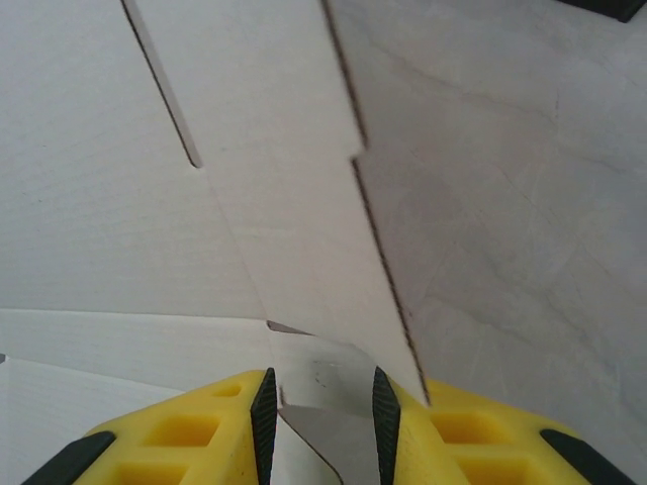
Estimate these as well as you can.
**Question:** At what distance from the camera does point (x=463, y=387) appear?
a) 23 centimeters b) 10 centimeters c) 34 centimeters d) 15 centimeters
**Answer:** a

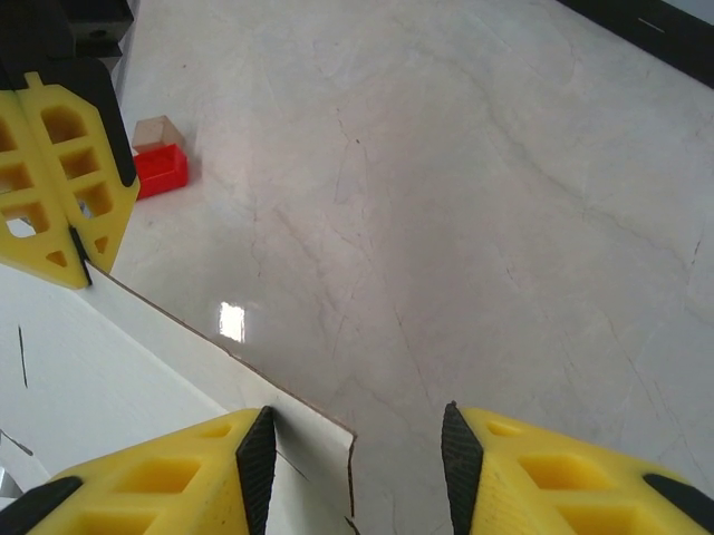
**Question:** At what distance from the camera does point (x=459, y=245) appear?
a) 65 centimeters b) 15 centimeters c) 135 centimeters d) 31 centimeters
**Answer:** d

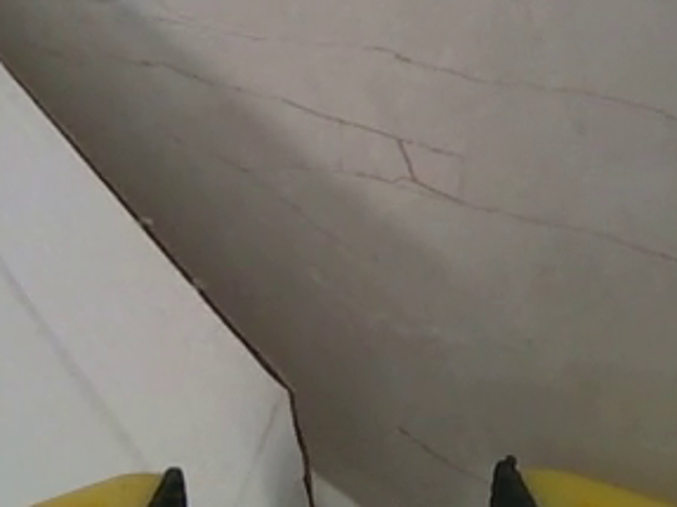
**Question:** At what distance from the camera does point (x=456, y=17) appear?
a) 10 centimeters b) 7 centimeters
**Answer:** a

